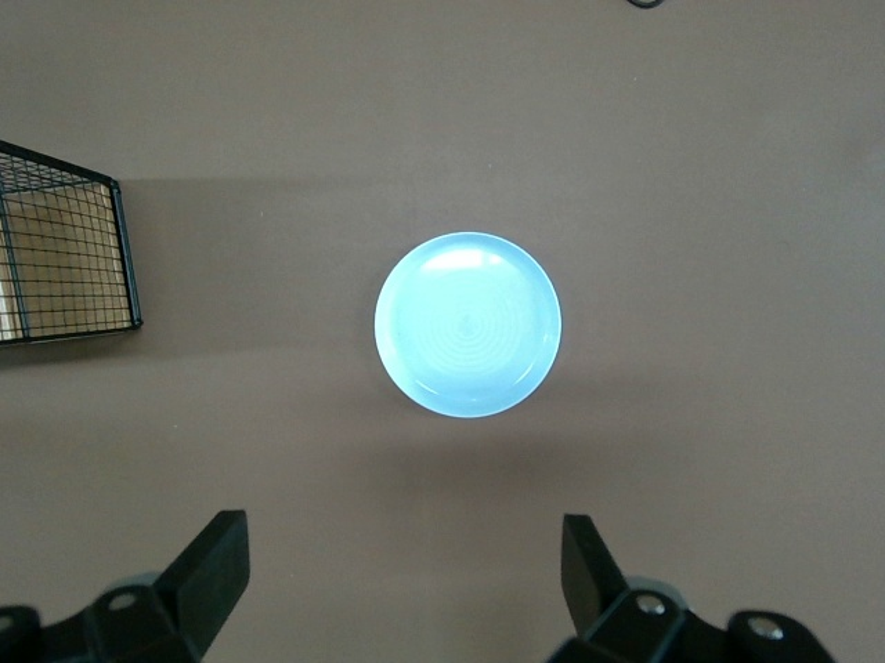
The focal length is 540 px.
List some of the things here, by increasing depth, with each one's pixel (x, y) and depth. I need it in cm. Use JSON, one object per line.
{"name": "black wire basket", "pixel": [67, 271], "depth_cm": 54.2}
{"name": "light blue plate", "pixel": [468, 323], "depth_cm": 54.6}

